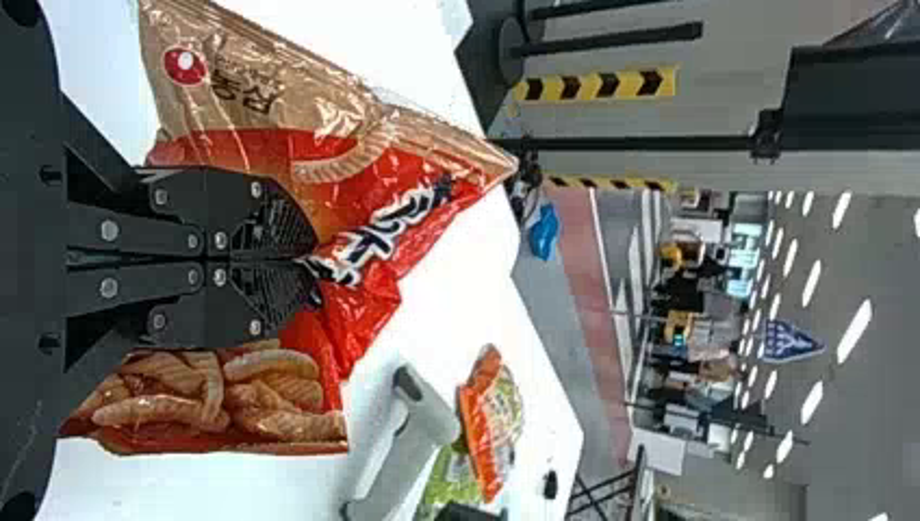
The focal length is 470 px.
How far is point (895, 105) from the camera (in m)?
1.216
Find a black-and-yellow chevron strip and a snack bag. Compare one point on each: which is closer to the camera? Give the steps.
Black-and-yellow chevron strip: pixel (643, 83), depth ≈ 216.5 cm
Snack bag: pixel (489, 396), depth ≈ 69.0 cm
Depths: 69.0 < 216.5
Answer: snack bag
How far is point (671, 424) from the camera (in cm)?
684.0
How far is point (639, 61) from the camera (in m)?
2.300
